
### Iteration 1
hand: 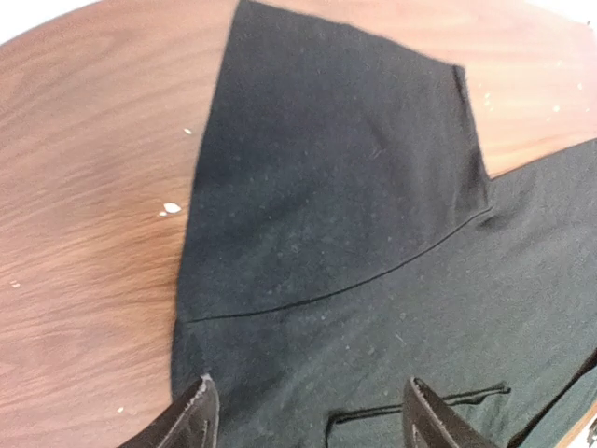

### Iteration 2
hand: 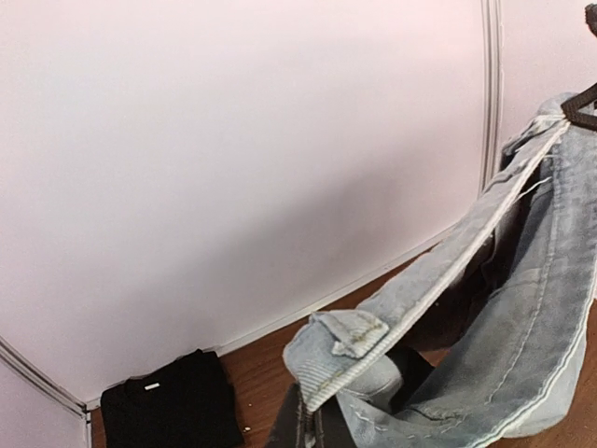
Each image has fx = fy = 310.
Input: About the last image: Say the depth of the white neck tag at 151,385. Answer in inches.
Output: 21.3 inches
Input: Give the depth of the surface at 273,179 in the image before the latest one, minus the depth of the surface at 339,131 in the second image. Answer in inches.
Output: -13.1 inches
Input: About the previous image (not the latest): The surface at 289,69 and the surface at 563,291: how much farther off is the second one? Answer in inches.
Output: 3.2 inches
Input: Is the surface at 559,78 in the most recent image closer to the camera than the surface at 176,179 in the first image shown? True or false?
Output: false
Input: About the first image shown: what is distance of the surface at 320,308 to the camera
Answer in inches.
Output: 7.7 inches
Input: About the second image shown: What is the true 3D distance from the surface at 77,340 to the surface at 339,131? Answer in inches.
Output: 25.1 inches
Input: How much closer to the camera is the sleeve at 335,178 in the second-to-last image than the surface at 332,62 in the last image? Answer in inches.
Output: 10.0 inches
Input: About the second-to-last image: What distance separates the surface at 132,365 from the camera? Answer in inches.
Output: 6.6 inches
